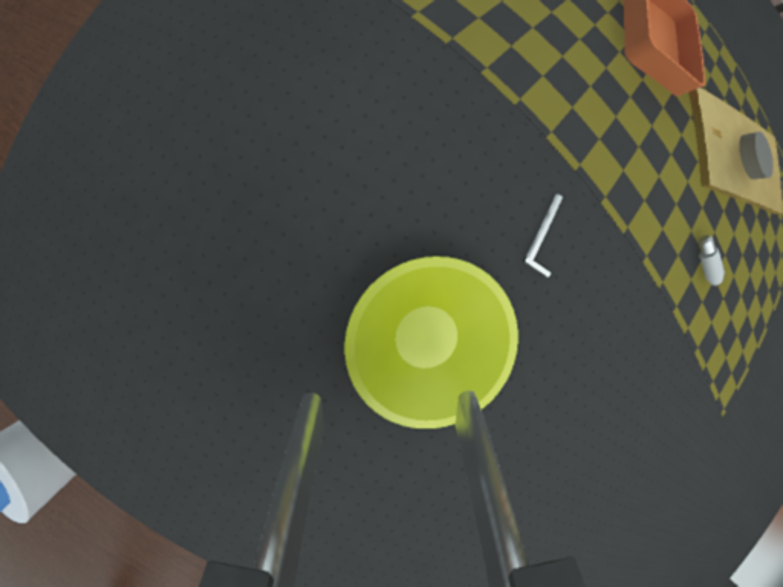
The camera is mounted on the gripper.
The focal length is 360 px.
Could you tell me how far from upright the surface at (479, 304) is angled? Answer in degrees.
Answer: 47 deg
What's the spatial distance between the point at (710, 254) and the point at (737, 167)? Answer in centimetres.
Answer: 11.1 cm
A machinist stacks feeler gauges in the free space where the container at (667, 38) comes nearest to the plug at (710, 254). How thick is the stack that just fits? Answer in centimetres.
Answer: 12.5 cm
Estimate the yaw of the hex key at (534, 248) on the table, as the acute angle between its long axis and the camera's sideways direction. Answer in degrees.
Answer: 61 deg
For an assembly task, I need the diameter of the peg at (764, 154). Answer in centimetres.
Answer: 4.7 cm
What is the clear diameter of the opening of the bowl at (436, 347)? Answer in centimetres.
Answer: 8.3 cm
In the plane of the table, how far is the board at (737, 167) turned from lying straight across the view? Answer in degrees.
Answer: 1 deg
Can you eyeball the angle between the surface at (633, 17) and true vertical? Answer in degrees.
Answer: 0 deg
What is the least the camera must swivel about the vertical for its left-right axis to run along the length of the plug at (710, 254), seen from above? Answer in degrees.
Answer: 57 deg
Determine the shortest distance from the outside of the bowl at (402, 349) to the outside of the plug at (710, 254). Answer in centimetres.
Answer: 20.0 cm
